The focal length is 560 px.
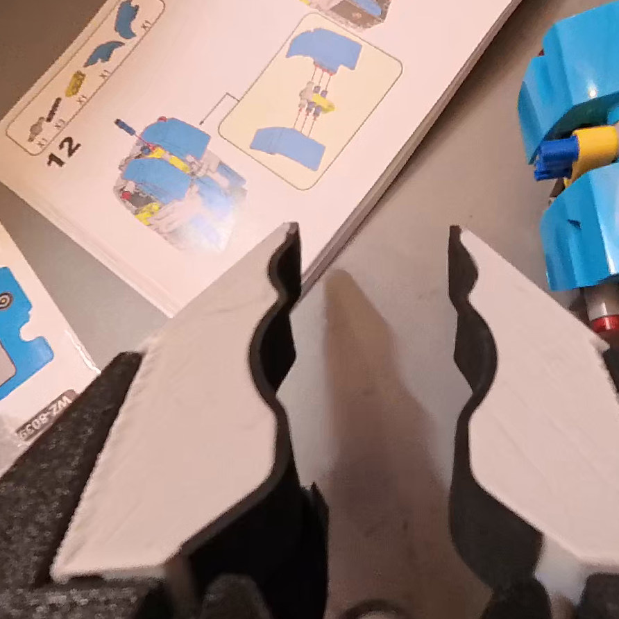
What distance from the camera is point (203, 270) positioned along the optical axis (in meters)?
0.177

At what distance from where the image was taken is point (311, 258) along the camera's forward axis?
0.167 meters

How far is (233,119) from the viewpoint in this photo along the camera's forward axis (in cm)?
18.5

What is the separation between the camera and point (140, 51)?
20.0 centimetres

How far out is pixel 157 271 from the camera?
0.595ft

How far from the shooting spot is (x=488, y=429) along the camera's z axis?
7.7 centimetres

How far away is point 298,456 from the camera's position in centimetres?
15.6

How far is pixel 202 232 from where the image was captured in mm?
180

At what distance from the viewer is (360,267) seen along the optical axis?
0.552 feet
